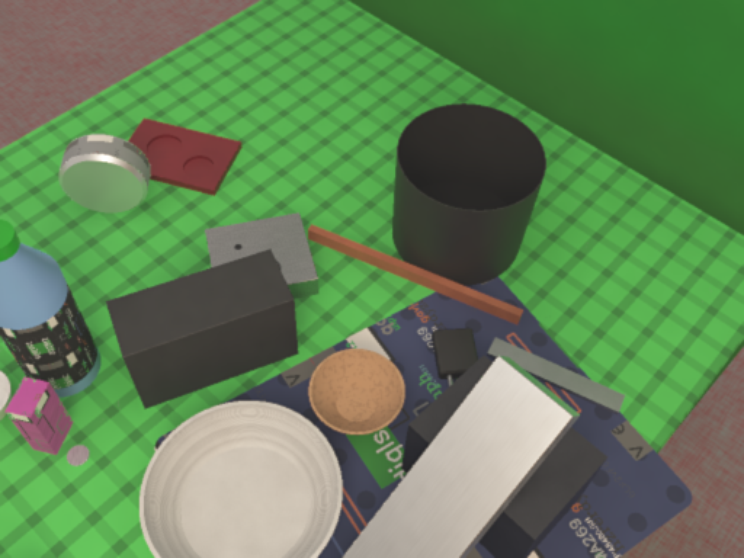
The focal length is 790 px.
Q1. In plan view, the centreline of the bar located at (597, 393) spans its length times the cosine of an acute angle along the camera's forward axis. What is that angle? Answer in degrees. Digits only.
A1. 65

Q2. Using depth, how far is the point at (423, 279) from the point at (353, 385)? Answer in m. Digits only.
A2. 0.133

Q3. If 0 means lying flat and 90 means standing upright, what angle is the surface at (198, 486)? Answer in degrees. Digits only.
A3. 1

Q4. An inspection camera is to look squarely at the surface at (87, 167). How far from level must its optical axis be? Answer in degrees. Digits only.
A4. 1

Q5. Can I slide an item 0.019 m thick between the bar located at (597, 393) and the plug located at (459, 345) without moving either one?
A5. no

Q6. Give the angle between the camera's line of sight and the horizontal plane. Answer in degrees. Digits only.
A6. 54

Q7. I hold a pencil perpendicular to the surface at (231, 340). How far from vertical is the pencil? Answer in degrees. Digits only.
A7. 90

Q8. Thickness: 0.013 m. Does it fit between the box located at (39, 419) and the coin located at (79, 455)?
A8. no

